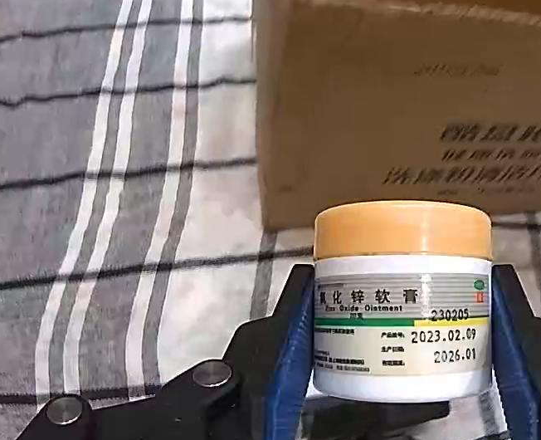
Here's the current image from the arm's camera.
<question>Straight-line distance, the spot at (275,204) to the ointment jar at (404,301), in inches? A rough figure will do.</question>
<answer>6 in</answer>
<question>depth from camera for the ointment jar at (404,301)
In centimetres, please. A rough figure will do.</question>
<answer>9 cm</answer>
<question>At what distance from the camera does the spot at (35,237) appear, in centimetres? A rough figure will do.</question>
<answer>26 cm</answer>
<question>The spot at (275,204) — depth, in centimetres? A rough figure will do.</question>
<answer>24 cm</answer>
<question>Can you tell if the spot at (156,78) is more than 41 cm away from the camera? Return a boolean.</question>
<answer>False</answer>
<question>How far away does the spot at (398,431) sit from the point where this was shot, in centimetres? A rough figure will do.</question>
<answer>20 cm</answer>
